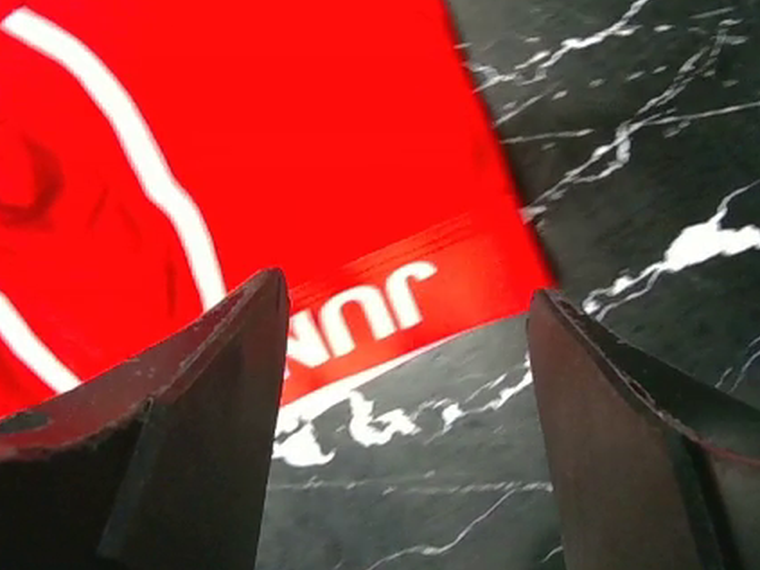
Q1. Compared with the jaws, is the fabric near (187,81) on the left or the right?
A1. Left.

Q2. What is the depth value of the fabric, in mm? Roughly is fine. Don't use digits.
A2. Two hundred thirty-eight millimetres.

